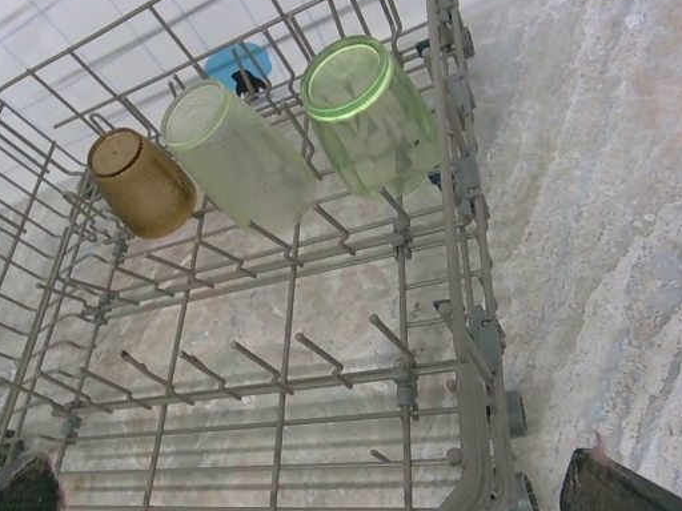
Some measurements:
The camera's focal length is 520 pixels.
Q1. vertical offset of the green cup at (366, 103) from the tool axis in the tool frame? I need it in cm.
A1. 3.6 centimeters up

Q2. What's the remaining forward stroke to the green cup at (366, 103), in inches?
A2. roughly 10.6 inches

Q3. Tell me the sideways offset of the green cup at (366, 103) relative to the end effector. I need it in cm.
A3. 3.7 centimeters to the right

